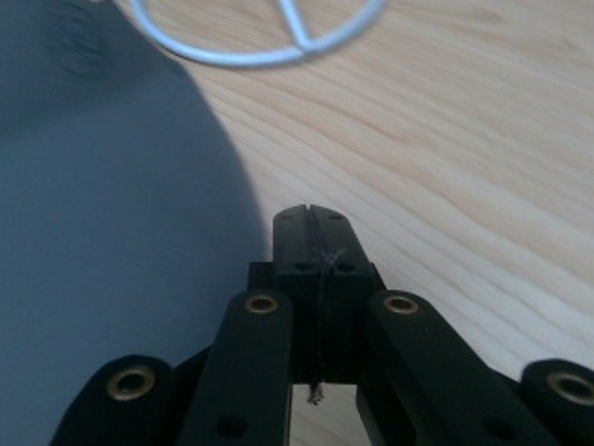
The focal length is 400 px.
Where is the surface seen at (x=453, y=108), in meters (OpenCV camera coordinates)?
(0.069, -0.050, 0.183)

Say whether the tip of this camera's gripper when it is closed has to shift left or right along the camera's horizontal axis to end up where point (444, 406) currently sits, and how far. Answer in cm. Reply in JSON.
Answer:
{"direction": "right", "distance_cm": 1.8}

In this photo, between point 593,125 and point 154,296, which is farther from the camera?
point 593,125

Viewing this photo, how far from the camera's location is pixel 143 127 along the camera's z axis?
0.569ft

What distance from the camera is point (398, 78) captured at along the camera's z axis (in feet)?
0.625

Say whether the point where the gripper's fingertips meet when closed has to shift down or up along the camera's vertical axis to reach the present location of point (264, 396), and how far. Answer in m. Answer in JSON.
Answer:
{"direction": "down", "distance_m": 0.016}

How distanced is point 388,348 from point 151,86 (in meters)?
0.167

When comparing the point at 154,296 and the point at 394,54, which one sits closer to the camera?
the point at 154,296

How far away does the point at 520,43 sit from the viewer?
0.203m

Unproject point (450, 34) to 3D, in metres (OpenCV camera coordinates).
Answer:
(0.075, -0.093, 0.205)

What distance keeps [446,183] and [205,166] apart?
0.098 m

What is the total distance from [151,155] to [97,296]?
0.062 m

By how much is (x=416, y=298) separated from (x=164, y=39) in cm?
17.9

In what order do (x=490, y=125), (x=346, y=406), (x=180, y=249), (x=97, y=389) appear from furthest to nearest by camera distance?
(x=490, y=125) → (x=180, y=249) → (x=346, y=406) → (x=97, y=389)

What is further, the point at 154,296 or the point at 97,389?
the point at 154,296

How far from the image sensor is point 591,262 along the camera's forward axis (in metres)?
0.153

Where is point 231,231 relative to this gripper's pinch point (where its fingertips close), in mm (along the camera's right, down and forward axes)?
(-26, -3, 42)

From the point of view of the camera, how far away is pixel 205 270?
0.147 metres

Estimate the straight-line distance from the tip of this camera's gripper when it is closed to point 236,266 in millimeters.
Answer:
39

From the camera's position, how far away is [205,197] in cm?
16.0

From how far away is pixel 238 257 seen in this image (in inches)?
5.73

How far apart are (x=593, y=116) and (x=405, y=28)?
9.2 centimetres

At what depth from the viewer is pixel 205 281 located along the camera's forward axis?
14.2 cm

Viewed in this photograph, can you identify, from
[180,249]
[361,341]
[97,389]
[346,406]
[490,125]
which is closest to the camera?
[97,389]

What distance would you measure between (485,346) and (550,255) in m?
0.044

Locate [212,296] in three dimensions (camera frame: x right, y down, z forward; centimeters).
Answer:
(-2.9, 2.5, 13.8)

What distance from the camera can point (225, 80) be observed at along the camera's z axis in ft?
0.618
